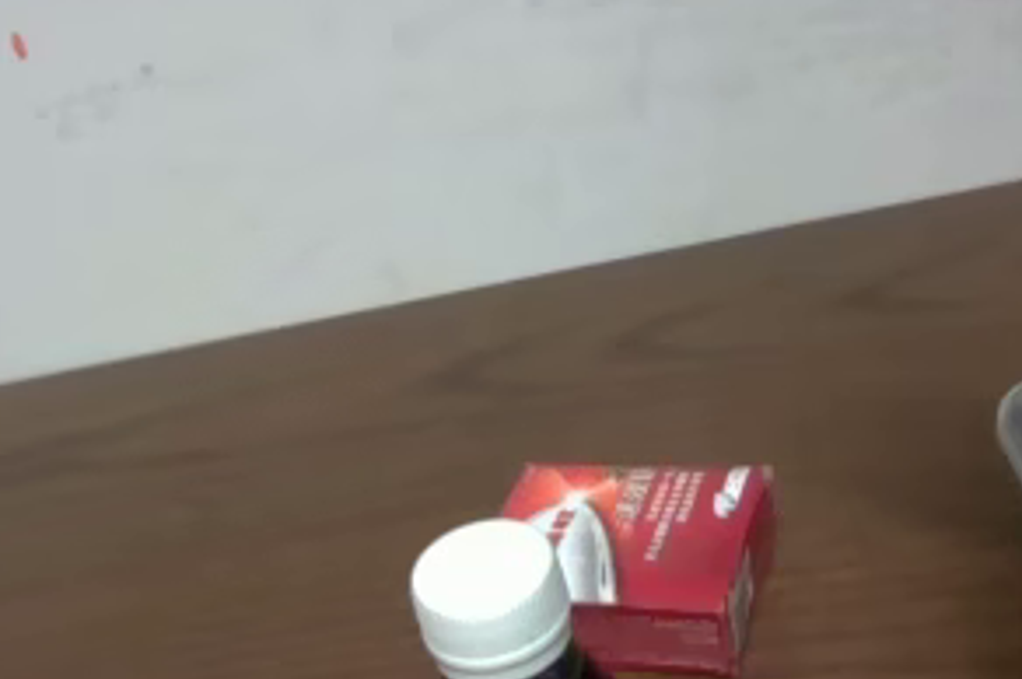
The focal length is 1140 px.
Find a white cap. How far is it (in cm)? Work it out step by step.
Pixel: (488, 575)
Edge pixels: (420, 628), (563, 580)
Size in pixels = √((563 - 420)² + (628 - 580)²) = 151 px
Actual size ≈ 2.9 cm
Depth = focal length × actual size / size in pixels = 1140 × 2.9 / 151 = 21.9 cm
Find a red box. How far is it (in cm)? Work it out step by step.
Pixel: (659, 530)
Edge pixels: (640, 467), (640, 670)
Size in pixels = 670 - 467 = 203 px
Actual size ≈ 6.7 cm
Depth = focal length × actual size / size in pixels = 1140 × 6.7 / 203 = 37.6 cm
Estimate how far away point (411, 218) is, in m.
0.58
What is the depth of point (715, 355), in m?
0.51
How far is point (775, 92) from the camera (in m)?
0.57
